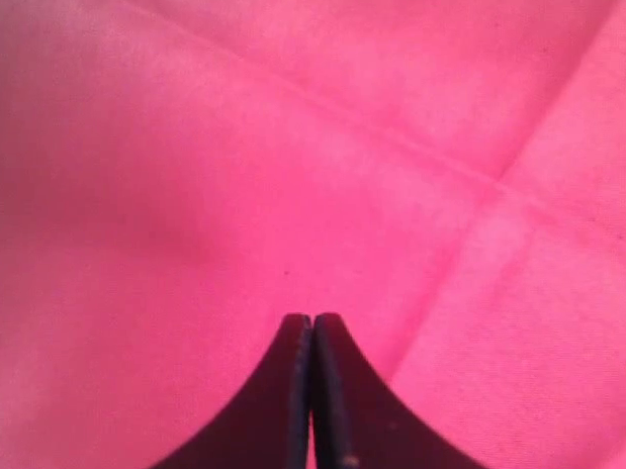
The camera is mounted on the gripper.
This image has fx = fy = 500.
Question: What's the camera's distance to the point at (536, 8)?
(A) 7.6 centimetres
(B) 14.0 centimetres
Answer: (B) 14.0 centimetres

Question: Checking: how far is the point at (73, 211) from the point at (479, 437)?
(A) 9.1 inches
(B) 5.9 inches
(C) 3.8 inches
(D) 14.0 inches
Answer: (B) 5.9 inches

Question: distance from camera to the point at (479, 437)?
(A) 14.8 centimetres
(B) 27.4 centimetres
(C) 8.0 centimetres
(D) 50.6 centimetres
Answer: (A) 14.8 centimetres

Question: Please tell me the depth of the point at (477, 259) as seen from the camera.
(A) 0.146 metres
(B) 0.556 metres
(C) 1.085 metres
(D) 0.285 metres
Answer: (A) 0.146 metres

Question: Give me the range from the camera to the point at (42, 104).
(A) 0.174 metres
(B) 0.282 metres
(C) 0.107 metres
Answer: (A) 0.174 metres

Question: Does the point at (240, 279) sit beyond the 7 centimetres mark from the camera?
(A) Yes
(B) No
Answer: (A) Yes

